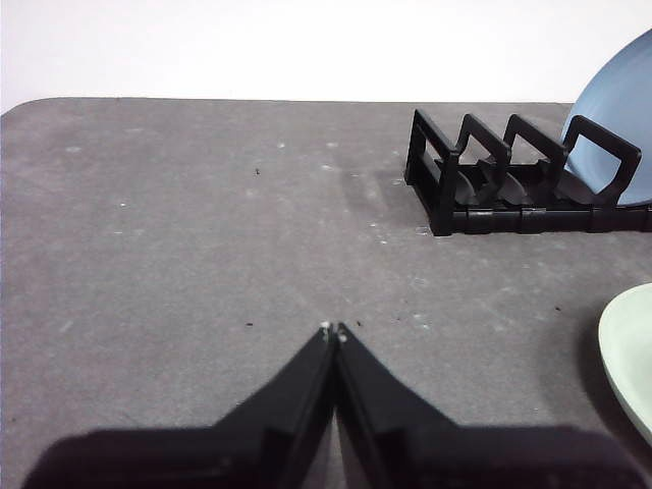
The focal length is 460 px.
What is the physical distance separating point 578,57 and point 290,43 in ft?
1.577

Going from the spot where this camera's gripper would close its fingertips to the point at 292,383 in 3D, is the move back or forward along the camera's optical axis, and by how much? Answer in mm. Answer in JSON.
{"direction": "back", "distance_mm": 39}

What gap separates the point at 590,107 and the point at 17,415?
0.569 metres

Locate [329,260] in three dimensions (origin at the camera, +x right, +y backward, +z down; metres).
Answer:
(-0.003, -0.374, 0.012)

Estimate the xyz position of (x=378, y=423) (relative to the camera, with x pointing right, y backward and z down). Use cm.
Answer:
(0.8, -7.9, 3.0)

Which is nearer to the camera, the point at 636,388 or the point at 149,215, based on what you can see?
the point at 636,388

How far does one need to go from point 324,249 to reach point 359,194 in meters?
0.111

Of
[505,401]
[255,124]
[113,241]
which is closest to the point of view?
[505,401]

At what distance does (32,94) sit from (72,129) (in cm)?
18.4

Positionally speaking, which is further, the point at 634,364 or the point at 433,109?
the point at 433,109

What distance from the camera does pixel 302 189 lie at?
1.560 ft

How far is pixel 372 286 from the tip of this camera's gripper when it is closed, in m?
0.218

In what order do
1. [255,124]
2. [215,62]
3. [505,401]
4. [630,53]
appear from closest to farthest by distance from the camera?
[505,401], [630,53], [255,124], [215,62]

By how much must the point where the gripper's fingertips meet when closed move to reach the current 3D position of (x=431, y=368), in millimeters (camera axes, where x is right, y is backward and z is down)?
(60, -153, 49)

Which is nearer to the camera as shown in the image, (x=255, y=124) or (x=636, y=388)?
(x=636, y=388)

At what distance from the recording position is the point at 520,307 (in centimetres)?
33.9

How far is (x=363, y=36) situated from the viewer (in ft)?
2.345

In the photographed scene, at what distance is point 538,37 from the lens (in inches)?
29.60

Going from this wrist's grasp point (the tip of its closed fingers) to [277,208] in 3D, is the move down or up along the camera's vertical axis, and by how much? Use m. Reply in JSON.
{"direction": "up", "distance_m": 0.062}

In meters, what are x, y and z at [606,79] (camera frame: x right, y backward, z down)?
(0.293, -0.498, -0.178)

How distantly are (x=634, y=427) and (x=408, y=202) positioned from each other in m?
0.271

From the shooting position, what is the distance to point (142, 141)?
56.1 centimetres

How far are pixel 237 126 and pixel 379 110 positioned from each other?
0.227m

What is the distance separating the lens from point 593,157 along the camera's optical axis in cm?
50.8

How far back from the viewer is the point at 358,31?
70.9cm

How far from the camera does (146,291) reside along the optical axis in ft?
1.075

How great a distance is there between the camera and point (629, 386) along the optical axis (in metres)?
0.250
